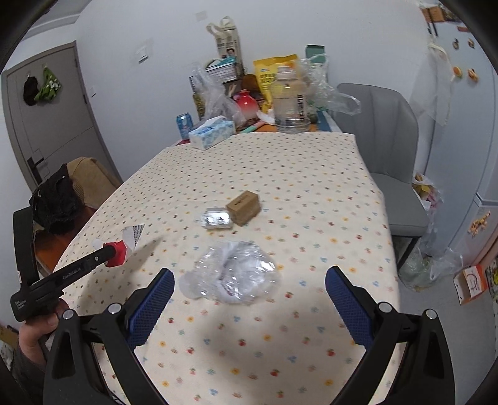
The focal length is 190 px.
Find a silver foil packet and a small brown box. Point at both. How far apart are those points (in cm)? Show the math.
Silver foil packet: at (217, 220), depth ≈ 27.4 cm
Small brown box: at (243, 207), depth ≈ 27.7 cm
Gap across the image ≈ 4.2 cm
Depth gap = 27.7 − 27.4 = 0.3 cm
Distance = √(gap across the image² + depth gap²) = √(4.2² + 0.3²) = 4.2 cm
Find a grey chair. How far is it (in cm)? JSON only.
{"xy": [389, 150], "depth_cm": 74.5}
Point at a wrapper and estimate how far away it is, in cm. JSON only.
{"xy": [132, 237], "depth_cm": 24.2}
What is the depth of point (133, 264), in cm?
26.6
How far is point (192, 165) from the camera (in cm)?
50.7
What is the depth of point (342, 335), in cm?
14.6
